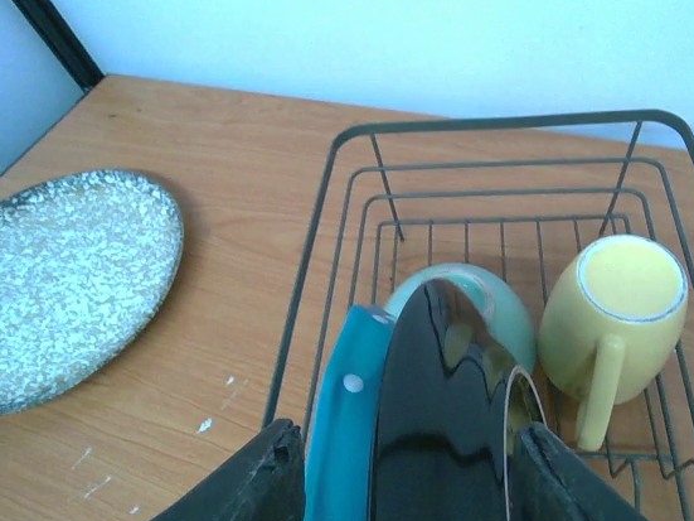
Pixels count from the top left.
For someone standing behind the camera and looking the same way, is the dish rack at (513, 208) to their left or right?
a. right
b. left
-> a
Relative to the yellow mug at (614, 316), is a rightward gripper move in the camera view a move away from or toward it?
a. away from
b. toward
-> b
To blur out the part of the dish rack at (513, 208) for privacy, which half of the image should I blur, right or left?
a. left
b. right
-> b
